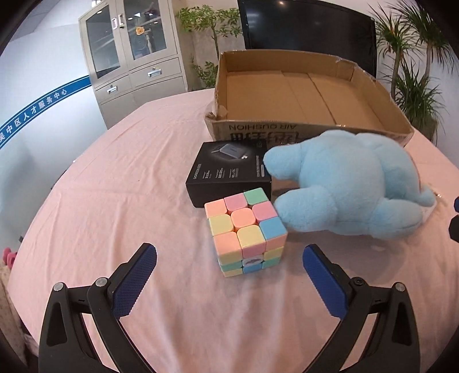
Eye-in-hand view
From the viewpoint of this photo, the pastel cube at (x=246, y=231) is 12.0 centimetres away.
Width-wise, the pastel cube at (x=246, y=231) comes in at 1.7 centimetres.
